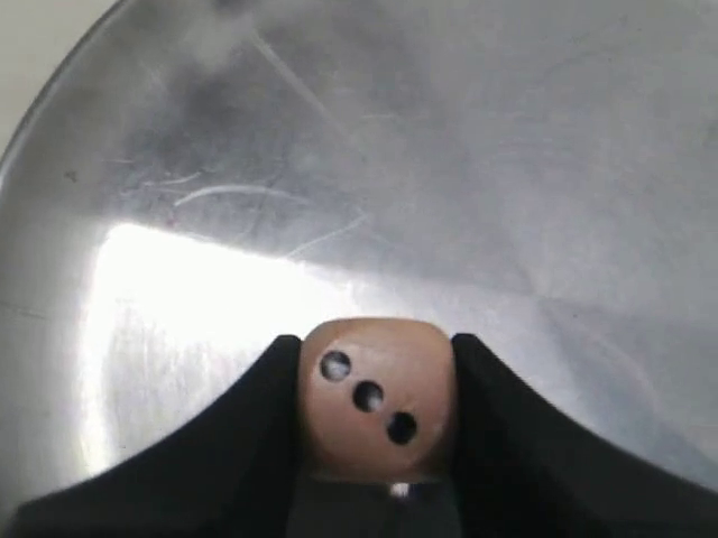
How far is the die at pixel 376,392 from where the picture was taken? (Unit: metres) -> The die at pixel 376,392 sits about 0.099 metres away.
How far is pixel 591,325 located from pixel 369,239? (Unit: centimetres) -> roughly 5.7 centimetres
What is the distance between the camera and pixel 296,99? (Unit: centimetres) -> 15.0 centimetres or so.
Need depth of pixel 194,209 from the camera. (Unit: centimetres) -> Looks like 14.0 centimetres.
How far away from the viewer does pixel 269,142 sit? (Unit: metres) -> 0.146 metres.
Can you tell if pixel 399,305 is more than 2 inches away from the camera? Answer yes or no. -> Yes.
